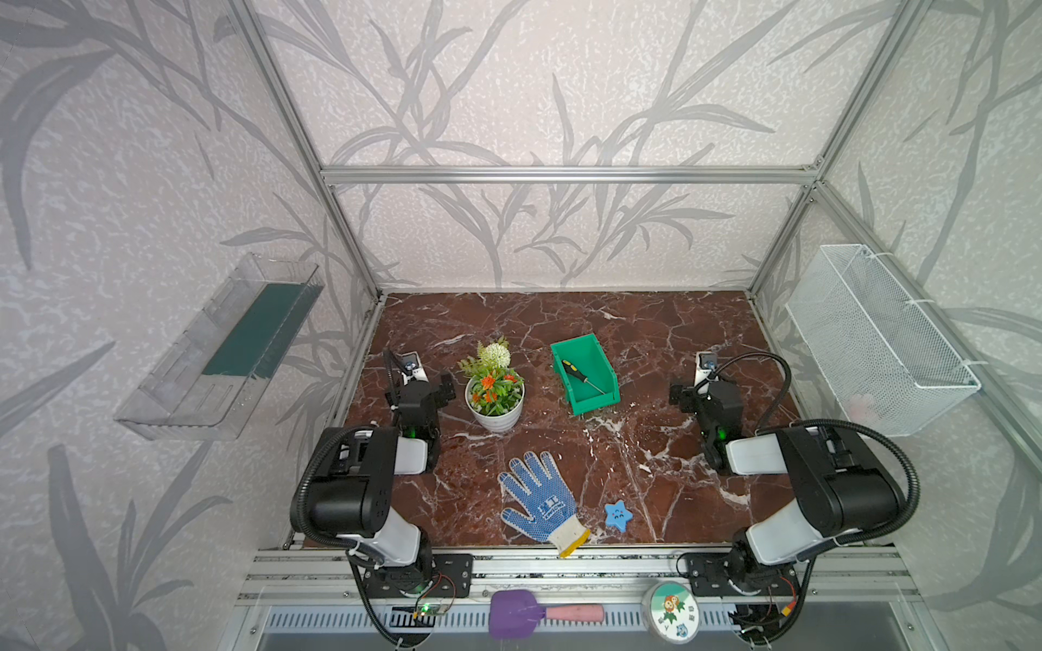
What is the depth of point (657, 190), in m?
1.029
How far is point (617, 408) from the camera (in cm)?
98.5
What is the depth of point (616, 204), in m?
1.060
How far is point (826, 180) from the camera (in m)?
0.960
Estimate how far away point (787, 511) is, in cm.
55.7
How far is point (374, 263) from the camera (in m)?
1.186
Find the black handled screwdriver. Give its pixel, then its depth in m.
(572, 369), 1.030 m
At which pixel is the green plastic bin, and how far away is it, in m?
(584, 370), 1.053 m
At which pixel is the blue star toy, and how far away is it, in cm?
(618, 515), 81.1 cm
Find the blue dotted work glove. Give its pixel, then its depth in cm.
(552, 518), 81.8 cm
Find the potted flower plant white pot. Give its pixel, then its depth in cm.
(494, 393), 82.4 cm
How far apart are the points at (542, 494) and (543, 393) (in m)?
0.251
